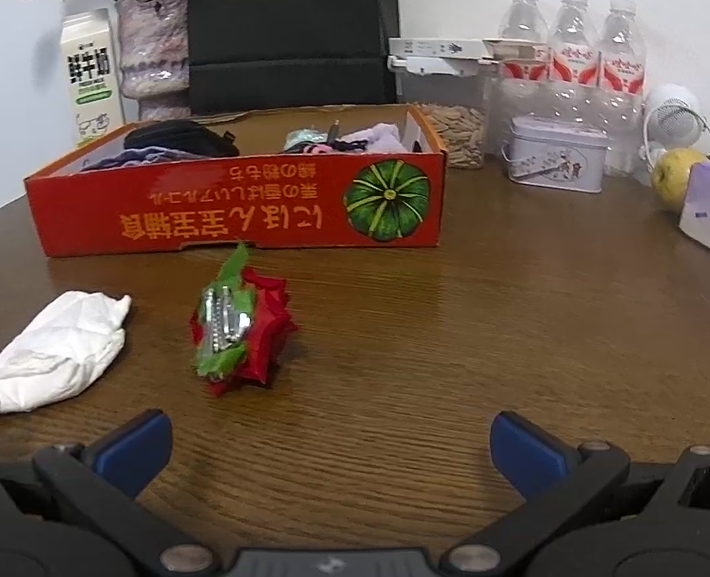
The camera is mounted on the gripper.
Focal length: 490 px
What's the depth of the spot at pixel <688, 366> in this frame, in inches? I'd estimate 8.8 inches.
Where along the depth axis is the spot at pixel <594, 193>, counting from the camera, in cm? Looks like 47.4 centimeters.
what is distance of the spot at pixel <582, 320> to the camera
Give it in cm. 26.7 centimeters or so.
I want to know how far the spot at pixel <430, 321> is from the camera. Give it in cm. Close to 27.0 centimeters.
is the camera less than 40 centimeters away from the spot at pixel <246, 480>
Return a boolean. true
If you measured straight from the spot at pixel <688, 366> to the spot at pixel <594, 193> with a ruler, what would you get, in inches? Around 11.7 inches.
